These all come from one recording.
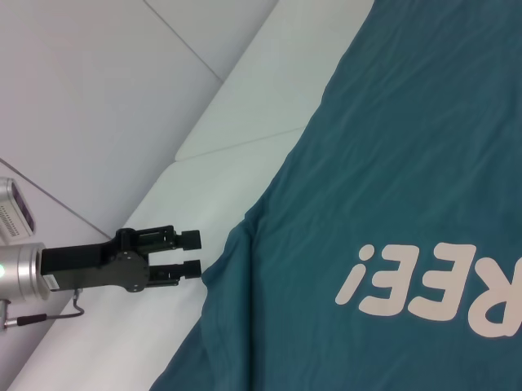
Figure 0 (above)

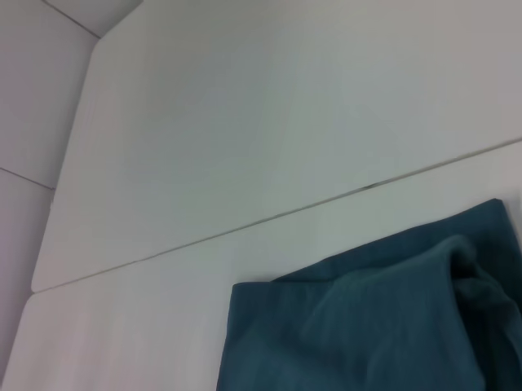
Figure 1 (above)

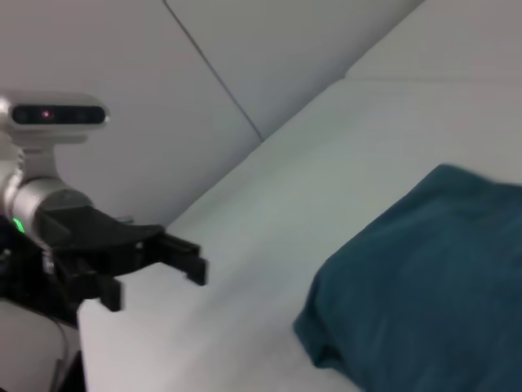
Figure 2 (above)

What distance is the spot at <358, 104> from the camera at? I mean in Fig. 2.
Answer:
roughly 73 cm
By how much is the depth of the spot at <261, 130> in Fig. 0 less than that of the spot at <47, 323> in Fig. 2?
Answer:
118 cm
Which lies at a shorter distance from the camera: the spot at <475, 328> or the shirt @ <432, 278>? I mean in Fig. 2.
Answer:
the spot at <475, 328>
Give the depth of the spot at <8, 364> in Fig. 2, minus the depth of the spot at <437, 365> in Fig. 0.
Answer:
149 cm
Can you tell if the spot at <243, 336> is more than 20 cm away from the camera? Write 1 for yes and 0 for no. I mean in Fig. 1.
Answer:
1
